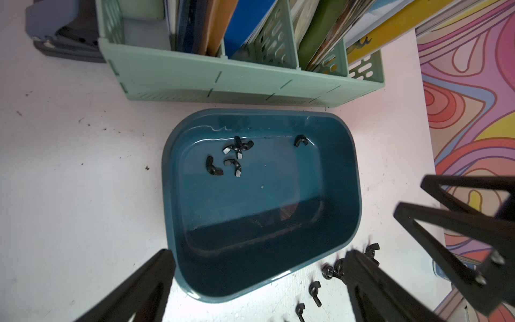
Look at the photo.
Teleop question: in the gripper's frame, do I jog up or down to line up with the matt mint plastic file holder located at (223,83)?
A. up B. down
A

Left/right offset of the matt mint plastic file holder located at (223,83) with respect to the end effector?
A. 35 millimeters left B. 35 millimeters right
A

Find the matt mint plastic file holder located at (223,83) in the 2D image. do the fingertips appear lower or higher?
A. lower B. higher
A

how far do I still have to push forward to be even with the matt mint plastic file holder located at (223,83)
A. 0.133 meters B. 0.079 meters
A

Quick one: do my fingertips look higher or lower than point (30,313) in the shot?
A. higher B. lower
A

